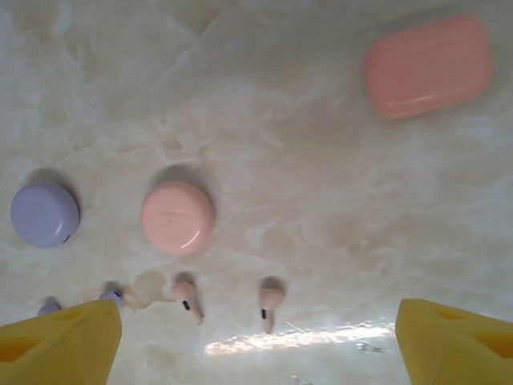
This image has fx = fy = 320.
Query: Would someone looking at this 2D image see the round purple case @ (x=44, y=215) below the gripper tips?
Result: no
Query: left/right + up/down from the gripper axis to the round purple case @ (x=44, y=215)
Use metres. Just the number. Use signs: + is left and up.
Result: +0.151, -0.037
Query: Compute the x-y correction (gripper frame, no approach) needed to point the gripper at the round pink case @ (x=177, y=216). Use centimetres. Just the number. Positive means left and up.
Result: +5.0, -2.7
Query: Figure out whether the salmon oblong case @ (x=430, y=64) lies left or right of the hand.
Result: right
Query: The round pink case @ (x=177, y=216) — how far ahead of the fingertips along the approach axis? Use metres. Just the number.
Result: 0.106
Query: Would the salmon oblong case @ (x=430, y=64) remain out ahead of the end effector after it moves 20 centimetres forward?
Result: no
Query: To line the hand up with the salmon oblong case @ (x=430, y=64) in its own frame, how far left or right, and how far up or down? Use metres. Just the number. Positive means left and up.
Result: -0.089, +0.063
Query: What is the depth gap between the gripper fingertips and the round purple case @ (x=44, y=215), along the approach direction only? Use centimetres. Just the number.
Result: 12.6
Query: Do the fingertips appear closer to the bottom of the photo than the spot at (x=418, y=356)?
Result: no
